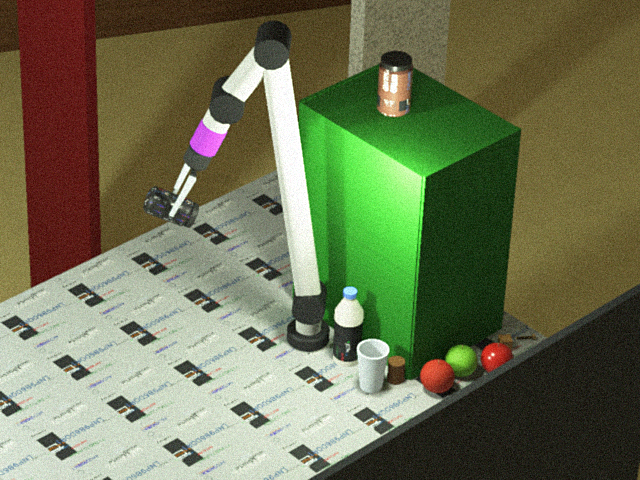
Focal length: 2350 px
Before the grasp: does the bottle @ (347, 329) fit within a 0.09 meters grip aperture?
Yes
